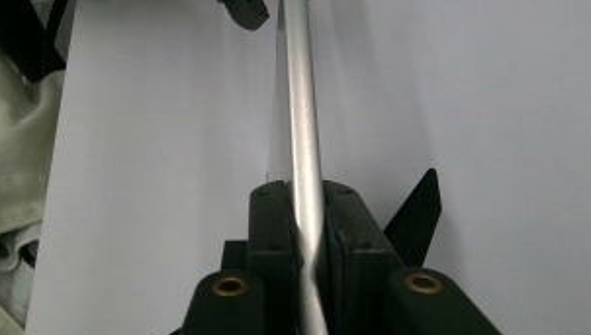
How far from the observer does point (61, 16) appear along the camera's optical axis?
1.422 feet

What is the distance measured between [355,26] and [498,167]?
13.0 cm

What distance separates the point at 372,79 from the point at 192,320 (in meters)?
0.240

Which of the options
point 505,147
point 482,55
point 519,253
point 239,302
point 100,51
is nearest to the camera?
point 239,302

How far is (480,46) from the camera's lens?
27.8cm

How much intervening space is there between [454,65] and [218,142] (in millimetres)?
156

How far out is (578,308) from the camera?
0.211 meters

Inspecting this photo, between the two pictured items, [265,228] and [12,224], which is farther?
[12,224]

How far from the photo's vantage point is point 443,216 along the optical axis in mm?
237

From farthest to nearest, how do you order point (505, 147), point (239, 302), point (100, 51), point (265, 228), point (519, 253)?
point (100, 51), point (505, 147), point (519, 253), point (265, 228), point (239, 302)

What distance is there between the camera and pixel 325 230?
0.089m

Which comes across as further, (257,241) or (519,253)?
(519,253)

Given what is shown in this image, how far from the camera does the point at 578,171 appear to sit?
238mm

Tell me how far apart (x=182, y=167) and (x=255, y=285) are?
0.696 ft

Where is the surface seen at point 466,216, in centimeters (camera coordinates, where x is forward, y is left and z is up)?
(23.6, -9.2, -2.7)

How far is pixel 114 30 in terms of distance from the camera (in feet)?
1.066

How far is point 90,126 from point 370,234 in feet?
0.878

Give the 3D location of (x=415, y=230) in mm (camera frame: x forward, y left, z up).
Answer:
(231, -64, -34)

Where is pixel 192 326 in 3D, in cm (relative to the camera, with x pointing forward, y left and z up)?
(5.9, 1.5, -2.3)

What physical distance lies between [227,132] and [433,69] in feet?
0.444

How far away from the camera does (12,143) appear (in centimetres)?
30.7

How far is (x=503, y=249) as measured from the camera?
22.6 centimetres

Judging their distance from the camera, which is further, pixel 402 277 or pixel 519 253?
pixel 519 253
